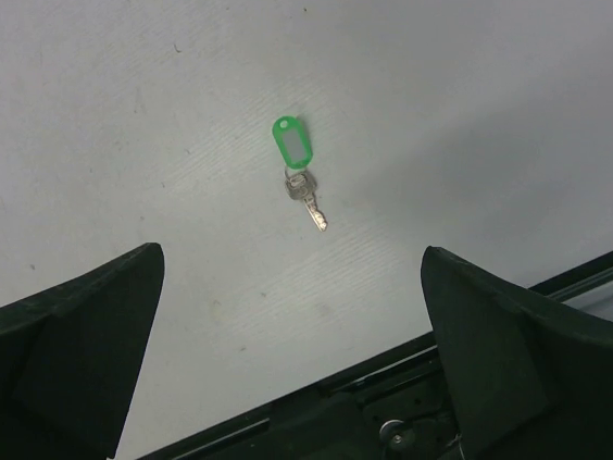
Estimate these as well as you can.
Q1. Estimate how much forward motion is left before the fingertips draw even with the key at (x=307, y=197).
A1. I'd say 15.0 centimeters.

